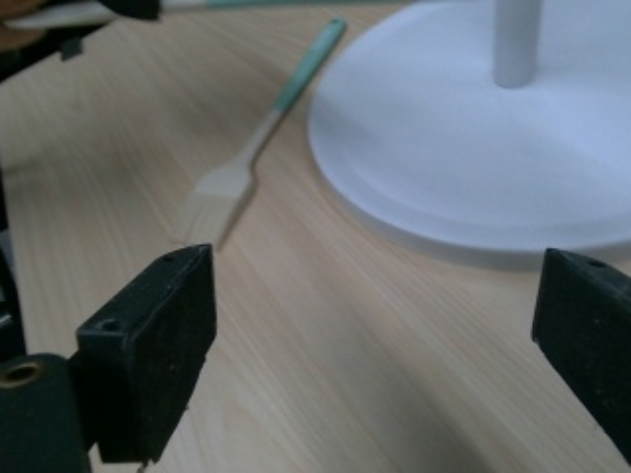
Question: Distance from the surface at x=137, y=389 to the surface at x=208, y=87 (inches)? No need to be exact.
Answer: 11 in.

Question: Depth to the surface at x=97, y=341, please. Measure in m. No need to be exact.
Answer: 0.06 m.

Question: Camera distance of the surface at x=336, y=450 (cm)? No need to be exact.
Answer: 14 cm.

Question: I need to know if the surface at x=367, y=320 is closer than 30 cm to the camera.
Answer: Yes.

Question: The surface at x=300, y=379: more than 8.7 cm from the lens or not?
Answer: Yes.

